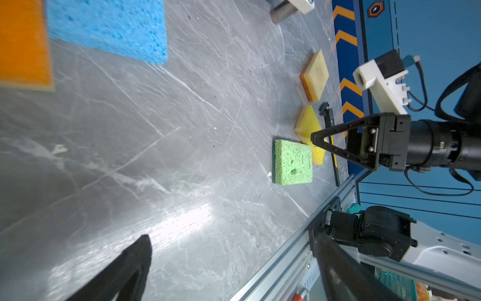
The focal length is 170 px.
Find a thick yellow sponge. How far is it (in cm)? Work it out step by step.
Position in the image: (314, 76)
Endpoints: (310, 59), (320, 96)
Span in pixels = √((320 − 310)² + (96 − 59)²) = 38 px
Real span ≈ 8.6 cm
Depth = focal length × real span ÷ span in pixels = 170 × 8.6 ÷ 38 = 38.5 cm
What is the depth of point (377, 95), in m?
0.240
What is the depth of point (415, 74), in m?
0.509
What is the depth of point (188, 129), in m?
0.184
